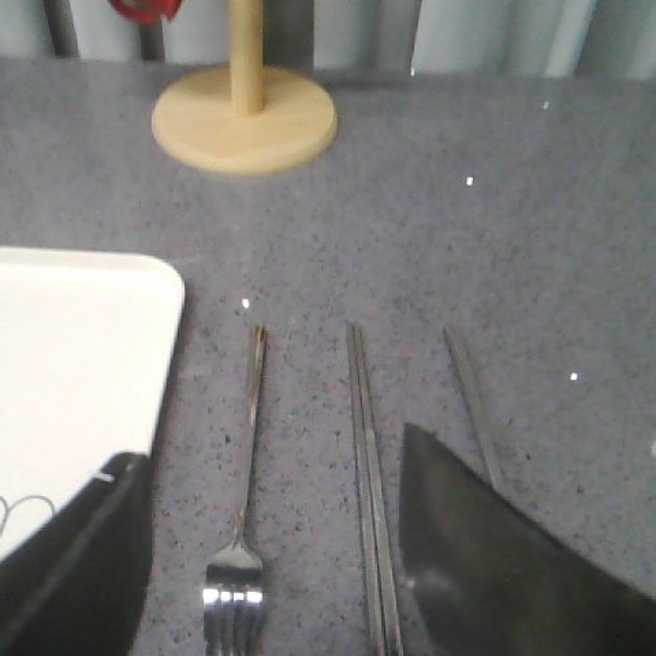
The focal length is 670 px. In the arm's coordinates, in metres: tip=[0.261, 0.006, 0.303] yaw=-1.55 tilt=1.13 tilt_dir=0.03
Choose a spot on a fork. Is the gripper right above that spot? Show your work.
Fork: at (233, 586)
Going straight down, the gripper lands: below the picture
Error right in the picture ~ -0.025 m
Error up in the picture ~ 0.061 m
Picture right, in the arm's axes = (cos(yaw), sin(yaw)) = (cos(-1.55), sin(-1.55)) = (0.021, -1.000)
Picture up, in the arm's axes = (-sin(yaw), cos(yaw)) = (1.000, 0.021)
Move = error right * picture right + error up * picture up = -0.025 * (0.021, -1.000) + 0.061 * (1.000, 0.021) = (0.060, 0.026) m
Goal = tip + move = (0.261, 0.006) + (0.060, 0.026) = (0.321, 0.032) m
Length of the move = sqrt(0.060**2 + 0.026**2) = 0.065 m
Lined up (within 0.02 m)? 0.065 >= 0.02, so no
